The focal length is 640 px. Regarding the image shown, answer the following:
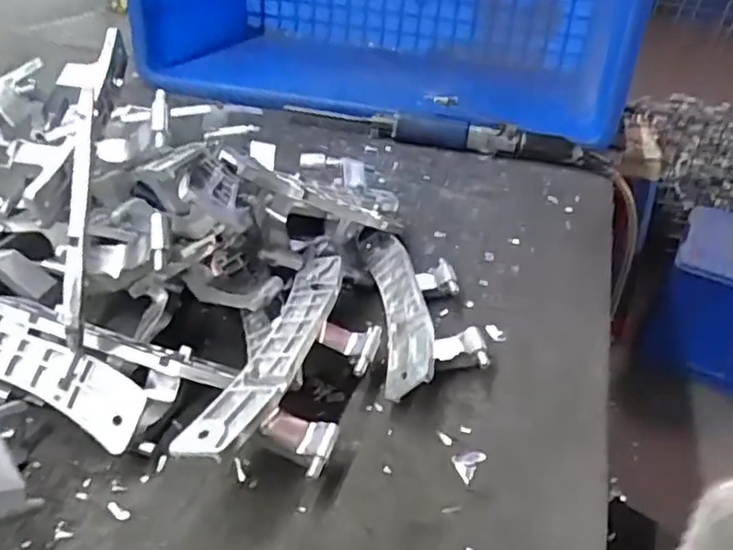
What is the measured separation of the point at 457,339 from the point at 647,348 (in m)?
1.401

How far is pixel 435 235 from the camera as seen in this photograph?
52.2cm

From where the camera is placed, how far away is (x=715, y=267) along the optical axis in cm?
152.0

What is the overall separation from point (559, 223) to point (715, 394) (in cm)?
120.0

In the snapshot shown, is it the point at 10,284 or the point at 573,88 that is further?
the point at 573,88

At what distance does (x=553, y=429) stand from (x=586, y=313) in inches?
4.93

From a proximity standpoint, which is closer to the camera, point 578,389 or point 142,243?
point 142,243

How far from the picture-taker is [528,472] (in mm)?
325

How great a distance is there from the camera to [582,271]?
50.0 cm

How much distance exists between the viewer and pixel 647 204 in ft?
5.111

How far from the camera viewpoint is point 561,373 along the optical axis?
395 mm

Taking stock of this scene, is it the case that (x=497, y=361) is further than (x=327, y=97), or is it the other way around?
(x=327, y=97)

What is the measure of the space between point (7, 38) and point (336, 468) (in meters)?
0.784

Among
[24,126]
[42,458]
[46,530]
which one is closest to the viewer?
[46,530]

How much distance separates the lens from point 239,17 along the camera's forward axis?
0.942 m

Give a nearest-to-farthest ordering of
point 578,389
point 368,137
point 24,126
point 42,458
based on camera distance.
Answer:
point 42,458, point 578,389, point 24,126, point 368,137

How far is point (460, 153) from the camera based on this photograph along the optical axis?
2.175ft

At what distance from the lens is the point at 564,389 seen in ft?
1.248

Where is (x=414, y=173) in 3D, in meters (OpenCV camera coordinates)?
(0.046, -0.098, 0.620)

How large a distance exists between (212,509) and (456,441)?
12.7 cm

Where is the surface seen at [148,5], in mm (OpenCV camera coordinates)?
(-237, -294, 711)

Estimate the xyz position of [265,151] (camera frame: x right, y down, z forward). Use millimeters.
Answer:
(-78, -95, 500)

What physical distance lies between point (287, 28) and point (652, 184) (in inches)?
40.47
